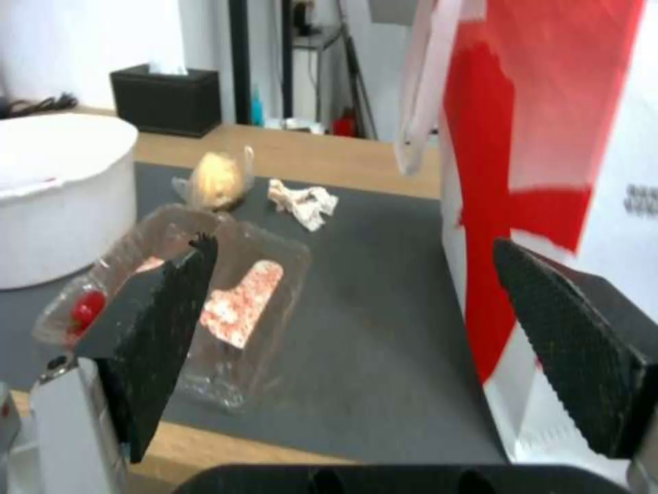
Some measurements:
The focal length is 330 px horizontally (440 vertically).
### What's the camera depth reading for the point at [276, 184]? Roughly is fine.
approximately 51 cm

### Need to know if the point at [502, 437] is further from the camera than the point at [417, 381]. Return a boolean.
false

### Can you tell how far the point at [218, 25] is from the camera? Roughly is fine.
approximately 96 cm

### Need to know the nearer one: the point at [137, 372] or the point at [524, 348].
the point at [137, 372]

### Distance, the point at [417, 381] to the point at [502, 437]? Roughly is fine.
approximately 7 cm

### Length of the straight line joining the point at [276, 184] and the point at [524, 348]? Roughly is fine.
approximately 37 cm

